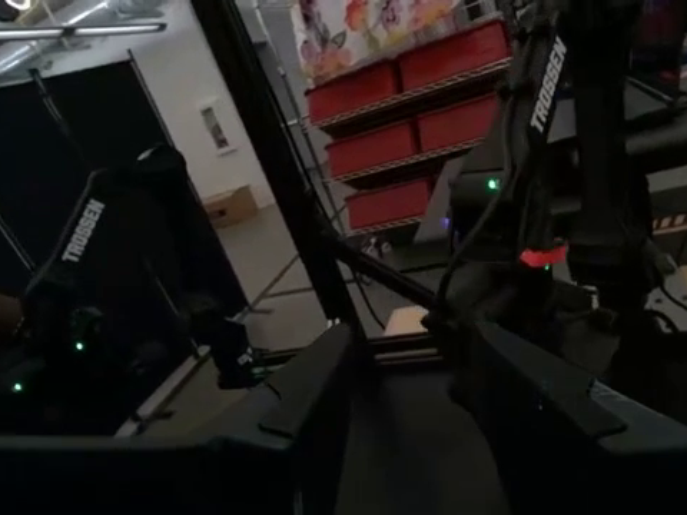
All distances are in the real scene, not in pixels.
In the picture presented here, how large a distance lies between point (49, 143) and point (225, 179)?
2.732 m

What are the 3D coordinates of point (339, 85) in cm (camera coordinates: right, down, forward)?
(-1.7, -91.9, 247.8)

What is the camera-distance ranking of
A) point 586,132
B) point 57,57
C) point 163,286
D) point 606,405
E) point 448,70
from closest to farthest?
point 606,405
point 586,132
point 448,70
point 163,286
point 57,57

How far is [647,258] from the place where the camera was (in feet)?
1.740

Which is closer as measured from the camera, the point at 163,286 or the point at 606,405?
the point at 606,405

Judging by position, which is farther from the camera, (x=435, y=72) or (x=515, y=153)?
(x=435, y=72)

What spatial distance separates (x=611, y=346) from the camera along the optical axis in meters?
0.410

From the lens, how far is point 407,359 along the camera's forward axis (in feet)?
2.250

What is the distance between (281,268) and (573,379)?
360.0cm

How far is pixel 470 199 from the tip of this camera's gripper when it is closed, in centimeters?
28.7

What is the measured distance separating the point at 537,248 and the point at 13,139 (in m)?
2.414

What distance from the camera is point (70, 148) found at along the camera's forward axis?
2.313 m

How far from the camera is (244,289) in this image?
348.3 centimetres

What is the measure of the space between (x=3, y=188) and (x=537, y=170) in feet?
7.618

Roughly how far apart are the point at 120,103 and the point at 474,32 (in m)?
1.908

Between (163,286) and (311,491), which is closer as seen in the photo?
(311,491)

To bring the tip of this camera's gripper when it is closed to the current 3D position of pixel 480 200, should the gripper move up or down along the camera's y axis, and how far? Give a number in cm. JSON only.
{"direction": "up", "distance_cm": 6.4}

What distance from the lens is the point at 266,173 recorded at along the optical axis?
0.586 metres

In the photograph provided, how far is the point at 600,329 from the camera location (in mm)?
418

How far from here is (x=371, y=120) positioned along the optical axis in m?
2.582

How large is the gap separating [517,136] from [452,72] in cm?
214.8

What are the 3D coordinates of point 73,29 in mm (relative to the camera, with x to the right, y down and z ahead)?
(-2363, -2002, 4139)

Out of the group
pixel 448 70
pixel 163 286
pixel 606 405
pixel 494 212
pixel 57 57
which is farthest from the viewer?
pixel 57 57

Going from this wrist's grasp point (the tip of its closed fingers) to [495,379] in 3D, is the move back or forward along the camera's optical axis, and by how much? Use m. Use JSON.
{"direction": "back", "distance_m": 0.022}

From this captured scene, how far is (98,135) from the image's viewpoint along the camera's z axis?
2.450m

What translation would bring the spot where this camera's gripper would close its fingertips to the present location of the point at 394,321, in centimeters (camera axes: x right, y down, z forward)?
(7.5, 9.3, 70.6)

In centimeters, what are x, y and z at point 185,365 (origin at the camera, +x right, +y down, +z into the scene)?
(-93.6, 64.1, 279.0)
